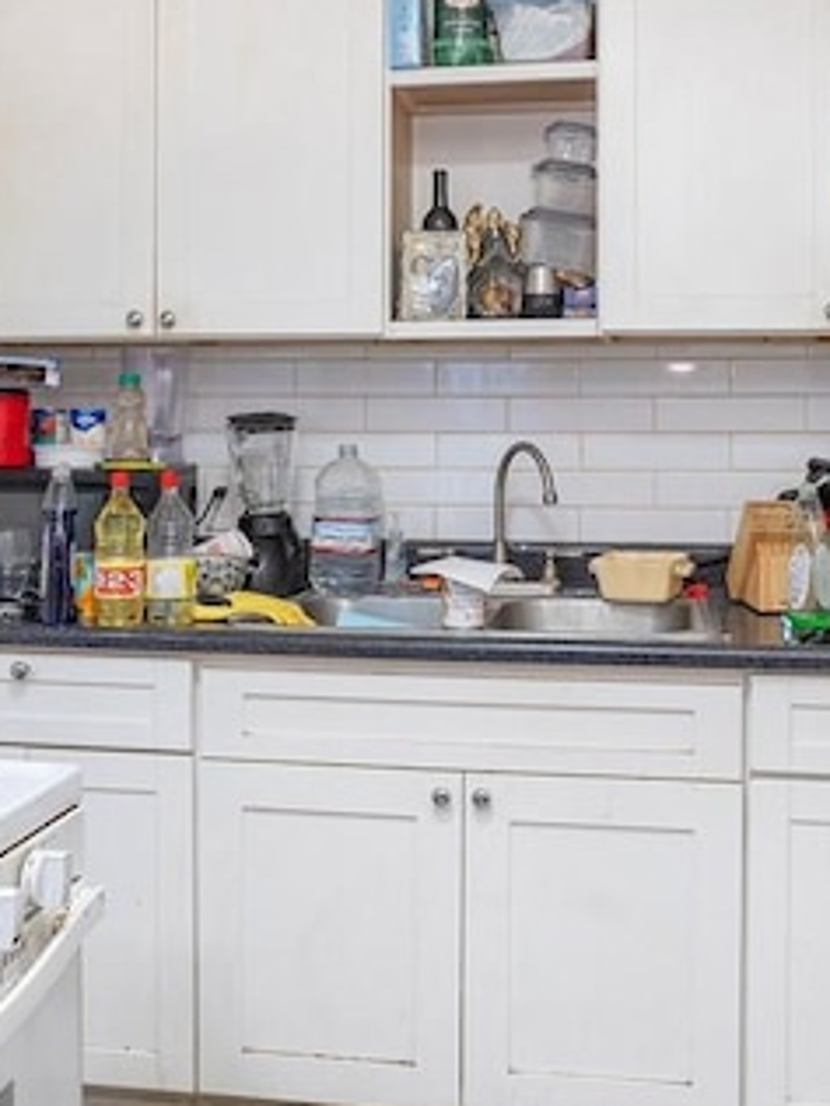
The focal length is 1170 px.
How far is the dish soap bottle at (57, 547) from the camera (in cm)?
212.3
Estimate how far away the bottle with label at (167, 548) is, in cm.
206.1
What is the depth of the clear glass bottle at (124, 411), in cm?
241.4
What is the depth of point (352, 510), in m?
2.375
